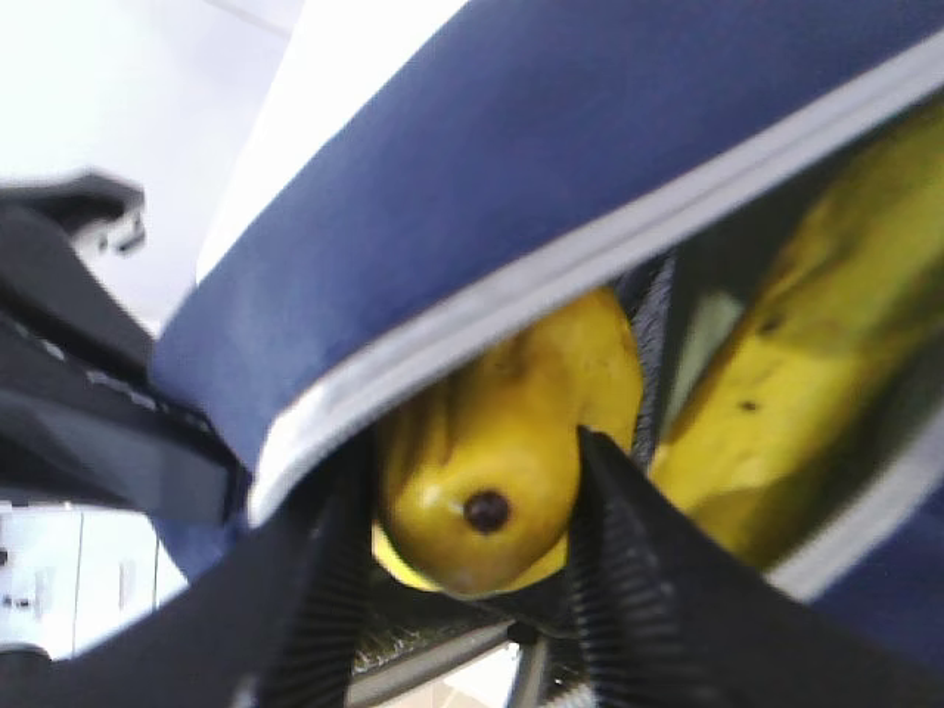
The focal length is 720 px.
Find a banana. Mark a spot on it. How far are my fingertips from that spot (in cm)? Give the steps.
Where the fingertips would meet: at (468, 478), depth: about 12.1 cm
Banana: at (480, 456), depth: about 9.6 cm
Forward = object depth - fingertip depth = 9.6 - 12.1 = -2.5 cm
Right of the fingertips: about 0.2 cm
Down from the fingertips: about -0.8 cm
Distance = sqrt(forward^2 + right^2 + down^2) = sqrt((-2.5)^2 + 0.2^2 + (-0.8)^2) = 2.6 cm
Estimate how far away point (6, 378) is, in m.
0.127
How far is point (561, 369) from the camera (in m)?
0.115
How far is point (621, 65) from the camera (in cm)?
9.7
